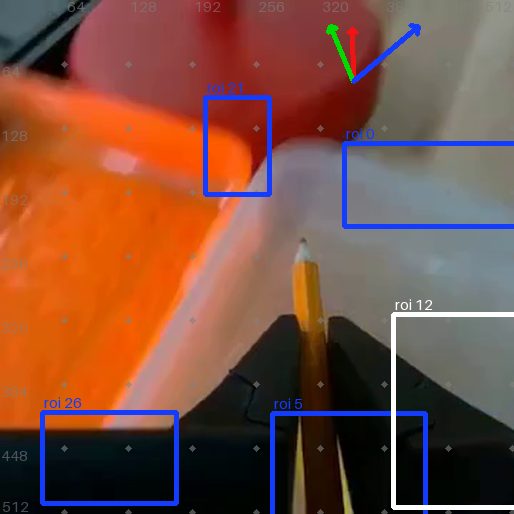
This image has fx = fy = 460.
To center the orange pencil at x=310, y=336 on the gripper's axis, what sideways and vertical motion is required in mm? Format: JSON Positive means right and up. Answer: {"right_mm": -3, "up_mm": 7}
